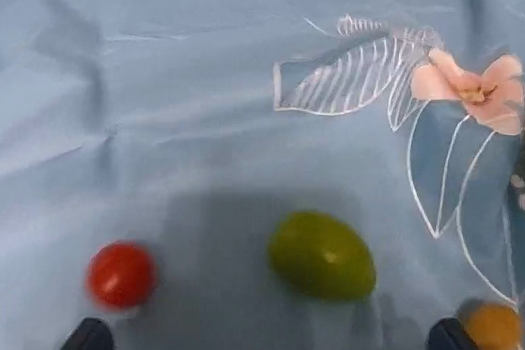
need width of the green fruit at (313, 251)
3.1 cm.

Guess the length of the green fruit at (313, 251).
4.5 cm.

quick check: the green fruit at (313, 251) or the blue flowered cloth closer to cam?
The green fruit.

